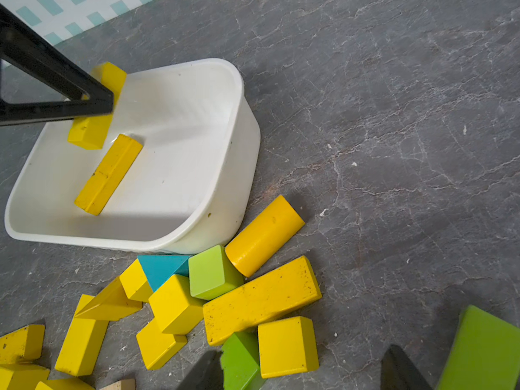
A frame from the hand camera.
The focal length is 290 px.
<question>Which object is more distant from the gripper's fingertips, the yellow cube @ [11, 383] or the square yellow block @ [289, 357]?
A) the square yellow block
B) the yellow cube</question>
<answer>B</answer>
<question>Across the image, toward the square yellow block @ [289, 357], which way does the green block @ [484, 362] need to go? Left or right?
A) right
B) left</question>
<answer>B</answer>
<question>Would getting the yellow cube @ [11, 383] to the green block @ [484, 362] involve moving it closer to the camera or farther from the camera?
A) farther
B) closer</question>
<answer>B</answer>
